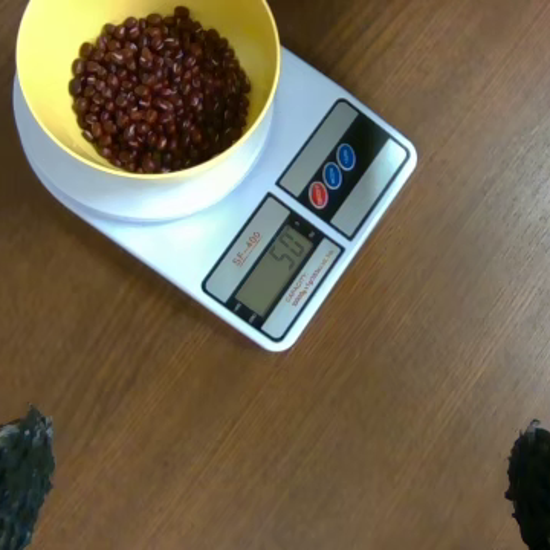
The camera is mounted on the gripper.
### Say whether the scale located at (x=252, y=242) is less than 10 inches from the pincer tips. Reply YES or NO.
YES.

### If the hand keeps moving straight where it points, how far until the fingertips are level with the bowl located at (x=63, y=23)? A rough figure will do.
20 centimeters.

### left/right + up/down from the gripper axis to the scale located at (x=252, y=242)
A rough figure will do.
Left 2 centimeters, down 4 centimeters.

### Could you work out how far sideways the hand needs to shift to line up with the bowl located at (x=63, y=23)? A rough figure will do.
Left 11 centimeters.

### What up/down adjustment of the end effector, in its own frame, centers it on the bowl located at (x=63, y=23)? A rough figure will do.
Up 8 centimeters.

